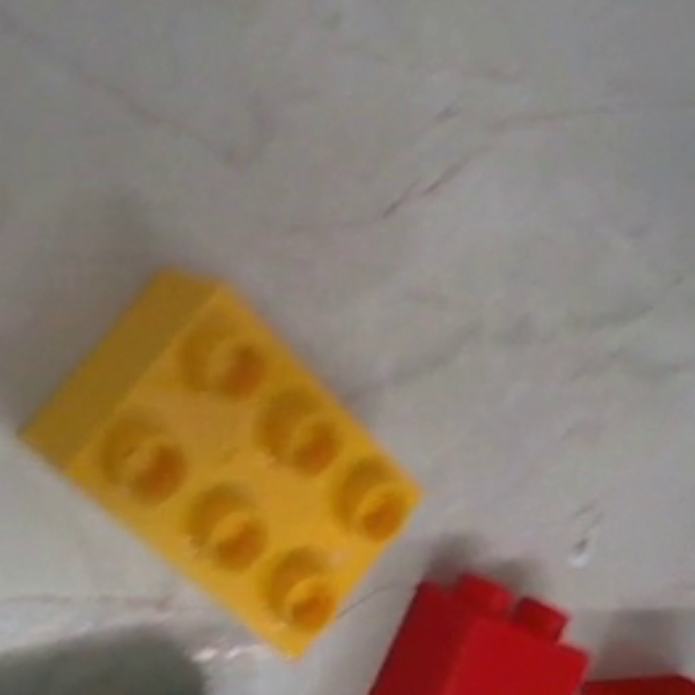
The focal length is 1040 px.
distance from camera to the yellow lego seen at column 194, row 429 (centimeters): 13.3
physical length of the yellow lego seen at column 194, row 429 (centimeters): 5.0
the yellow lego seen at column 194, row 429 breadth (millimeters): 31
